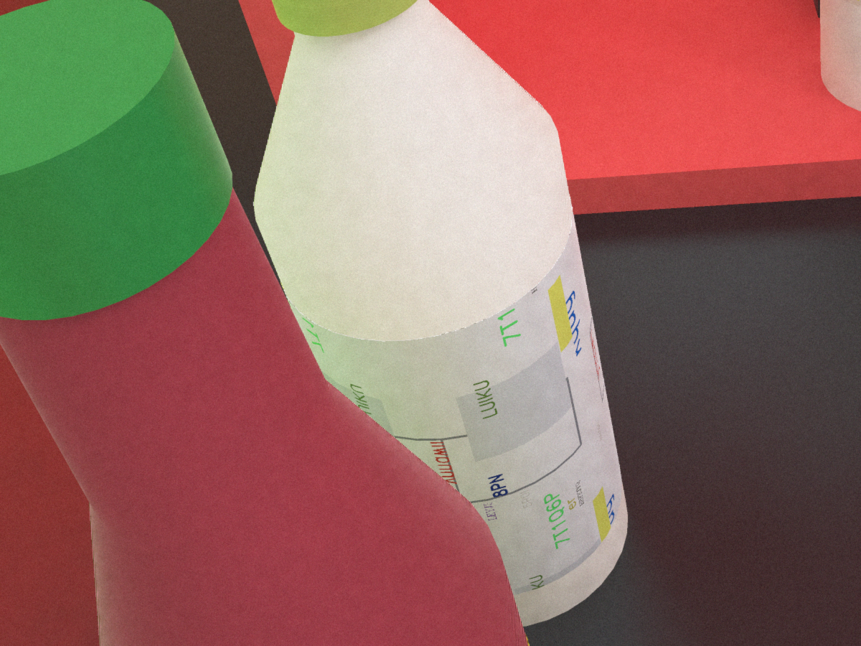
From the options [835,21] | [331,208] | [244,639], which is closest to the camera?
[244,639]

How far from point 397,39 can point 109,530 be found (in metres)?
0.120

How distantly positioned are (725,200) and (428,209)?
0.213m

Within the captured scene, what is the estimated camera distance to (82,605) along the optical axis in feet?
3.996

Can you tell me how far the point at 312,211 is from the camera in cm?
25.2

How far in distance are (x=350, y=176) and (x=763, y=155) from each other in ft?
0.721

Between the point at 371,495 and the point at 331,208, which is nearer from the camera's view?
the point at 371,495

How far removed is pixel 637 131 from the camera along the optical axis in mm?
447

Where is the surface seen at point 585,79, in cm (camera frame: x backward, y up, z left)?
(-47.6, 9.0, -5.8)

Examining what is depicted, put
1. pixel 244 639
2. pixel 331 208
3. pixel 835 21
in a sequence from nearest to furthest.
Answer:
pixel 244 639
pixel 331 208
pixel 835 21

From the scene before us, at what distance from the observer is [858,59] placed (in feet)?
1.365

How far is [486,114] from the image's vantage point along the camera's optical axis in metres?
0.250

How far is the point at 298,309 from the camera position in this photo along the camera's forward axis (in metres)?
0.275

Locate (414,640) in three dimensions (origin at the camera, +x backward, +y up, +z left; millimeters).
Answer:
(-162, -40, 2)

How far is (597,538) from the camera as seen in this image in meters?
0.328

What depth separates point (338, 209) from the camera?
0.249 metres

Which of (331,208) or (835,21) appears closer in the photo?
(331,208)

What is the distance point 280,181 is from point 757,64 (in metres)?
0.258

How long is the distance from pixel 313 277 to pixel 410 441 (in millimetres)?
50

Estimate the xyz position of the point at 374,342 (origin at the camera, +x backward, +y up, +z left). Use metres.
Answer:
(-0.264, -0.004, 0.012)

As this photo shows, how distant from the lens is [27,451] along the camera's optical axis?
4.537ft

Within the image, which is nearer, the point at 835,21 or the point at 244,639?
the point at 244,639

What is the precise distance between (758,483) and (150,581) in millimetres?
235
